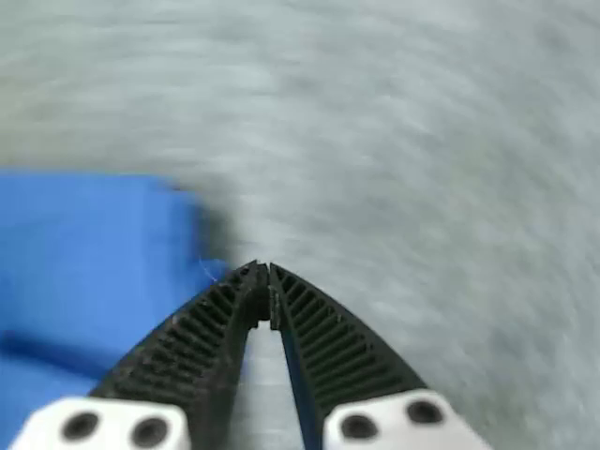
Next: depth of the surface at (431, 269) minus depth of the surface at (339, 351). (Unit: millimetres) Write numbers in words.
seventy-seven millimetres
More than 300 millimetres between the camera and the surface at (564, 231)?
no
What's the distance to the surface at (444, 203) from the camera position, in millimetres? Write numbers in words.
one hundred seventy-two millimetres
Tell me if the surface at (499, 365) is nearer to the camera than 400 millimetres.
yes
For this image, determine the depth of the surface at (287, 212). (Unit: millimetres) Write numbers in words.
one hundred sixty-six millimetres
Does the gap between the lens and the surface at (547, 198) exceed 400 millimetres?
no
